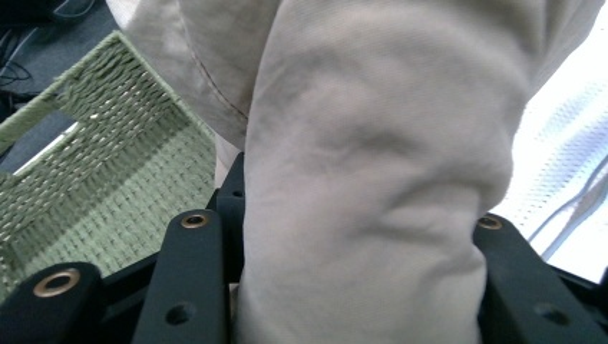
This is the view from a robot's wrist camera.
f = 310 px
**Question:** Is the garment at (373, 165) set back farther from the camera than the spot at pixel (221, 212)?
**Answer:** No

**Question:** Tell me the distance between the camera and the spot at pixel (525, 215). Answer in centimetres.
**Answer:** Approximately 27.6 cm

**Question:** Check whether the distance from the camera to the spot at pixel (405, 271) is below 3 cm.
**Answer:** No

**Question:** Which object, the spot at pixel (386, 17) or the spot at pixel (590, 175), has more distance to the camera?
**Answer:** The spot at pixel (590, 175)

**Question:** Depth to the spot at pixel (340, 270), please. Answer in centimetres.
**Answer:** Approximately 5.7 cm

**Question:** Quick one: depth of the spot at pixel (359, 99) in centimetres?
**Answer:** Approximately 5.5 cm

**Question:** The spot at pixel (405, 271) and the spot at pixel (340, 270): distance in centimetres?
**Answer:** Approximately 1.2 cm

